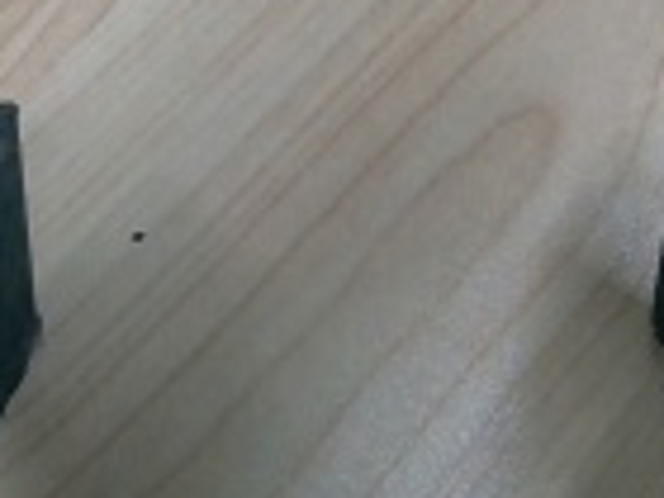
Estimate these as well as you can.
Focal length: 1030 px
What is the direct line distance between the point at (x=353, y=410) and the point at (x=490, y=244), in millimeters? 24 mm
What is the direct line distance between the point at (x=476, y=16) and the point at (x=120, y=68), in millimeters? 42 mm
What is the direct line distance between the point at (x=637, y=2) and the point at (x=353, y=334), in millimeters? 55 mm
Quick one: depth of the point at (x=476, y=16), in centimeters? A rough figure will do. 12 cm
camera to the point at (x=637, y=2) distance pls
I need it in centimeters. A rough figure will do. 12 cm
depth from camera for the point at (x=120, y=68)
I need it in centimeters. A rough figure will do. 12 cm
